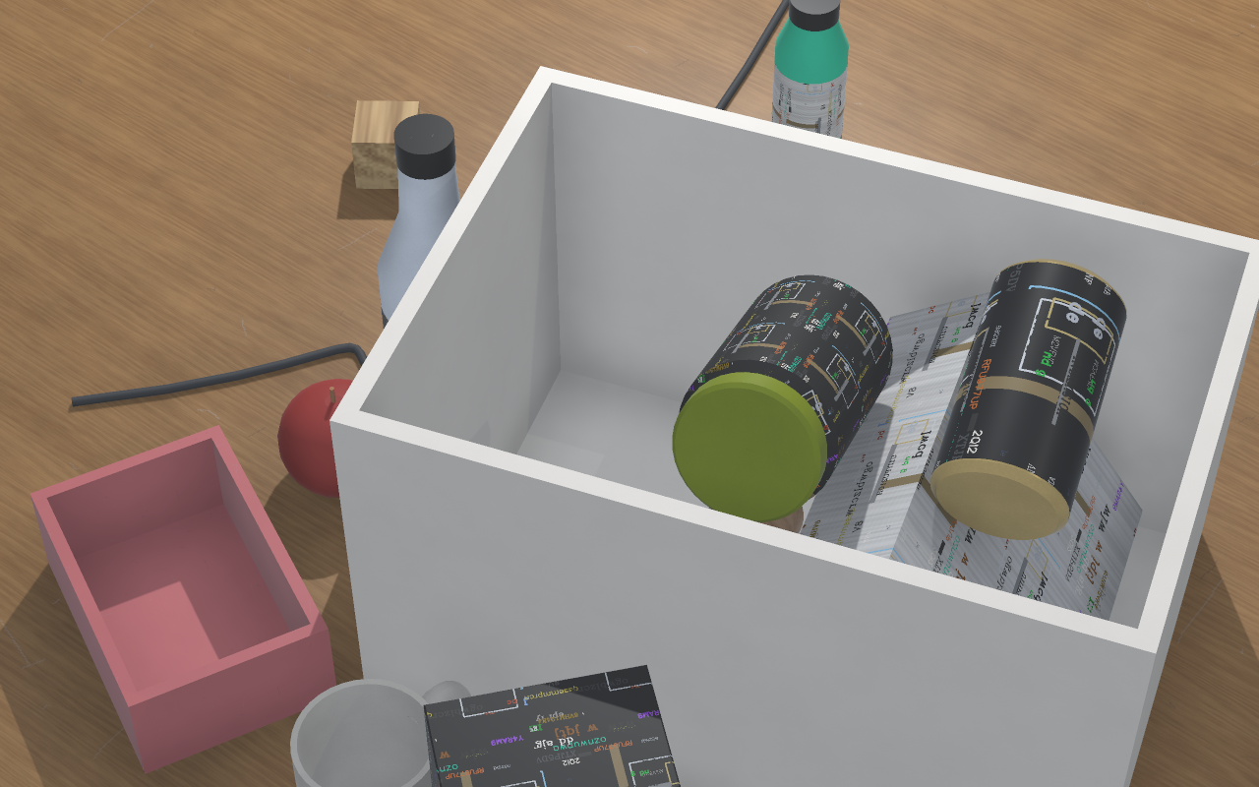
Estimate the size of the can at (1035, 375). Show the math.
Actual size ≈ 13.4 cm
Endpoints: (989, 534), (1068, 262)
Apparent size = √((1068 − 989)² + (534 − 262)²) = 283 px
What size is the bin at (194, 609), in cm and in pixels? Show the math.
Actual size ≈ 16.3 cm
Endpoints: (125, 458), (250, 731)
Apparent size = √((250 − 125)² + (731 − 458)²) = 300 px
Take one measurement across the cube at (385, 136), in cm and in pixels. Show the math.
Actual size ≈ 5.3 cm
Endpoints: (384, 188), (386, 101)
Apparent size = √((386 − 384)² + (188 − 101)²) = 87 px
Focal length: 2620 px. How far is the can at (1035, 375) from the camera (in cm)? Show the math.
Depth = focal length × actual size / apparent size = 2620 × 13.4 / 283 = 124.1 cm
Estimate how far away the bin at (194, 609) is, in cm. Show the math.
Depth = focal length × actual size / apparent size = 2620 × 16.3 / 300 = 142.4 cm
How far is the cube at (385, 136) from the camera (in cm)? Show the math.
Depth = focal length × actual size / apparent size = 2620 × 5.3 / 87 = 159.6 cm
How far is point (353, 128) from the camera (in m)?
1.588
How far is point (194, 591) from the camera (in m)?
1.394
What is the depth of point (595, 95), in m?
1.336
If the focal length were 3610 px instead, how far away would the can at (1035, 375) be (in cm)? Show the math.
Depth = focal length × actual size / apparent size = 3610 × 13.4 / 283 = 170.9 cm
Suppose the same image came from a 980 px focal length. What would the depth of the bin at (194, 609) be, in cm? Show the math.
Depth = focal length × actual size / apparent size = 980 × 16.3 / 300 = 53.2 cm
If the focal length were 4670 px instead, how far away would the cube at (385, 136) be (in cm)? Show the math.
Depth = focal length × actual size / apparent size = 4670 × 5.3 / 87 = 284.5 cm
